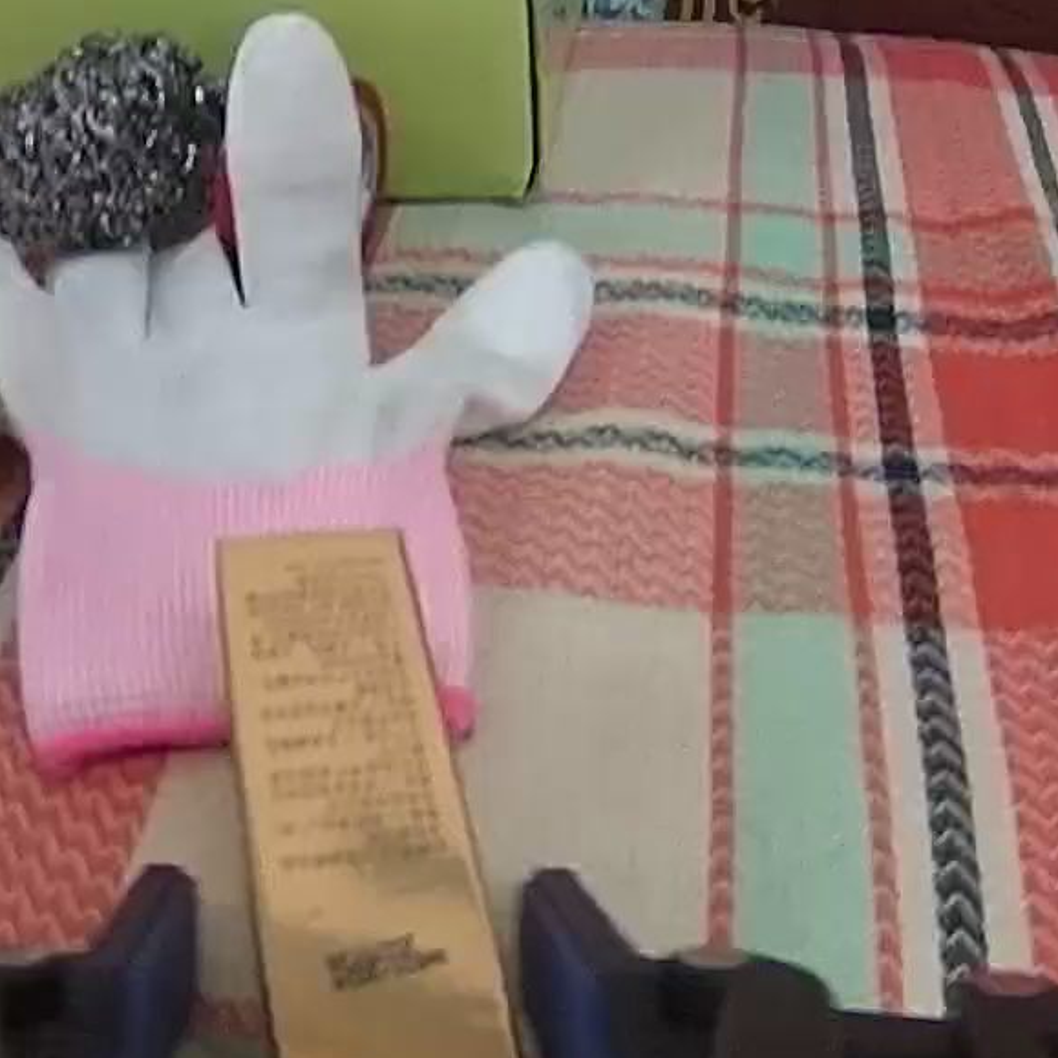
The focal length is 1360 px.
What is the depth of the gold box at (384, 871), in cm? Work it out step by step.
True size: about 2.2 cm
Endpoints: (250, 889), (479, 860)
Size in pixels = sqrt((479 - 250)^2 + (889 - 860)^2) = 231 px
Depth = focal length * true size / size in pixels = 1360 * 2.2 / 231 = 13.0 cm
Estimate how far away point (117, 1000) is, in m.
0.097
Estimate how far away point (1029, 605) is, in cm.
20.1
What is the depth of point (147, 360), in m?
0.256
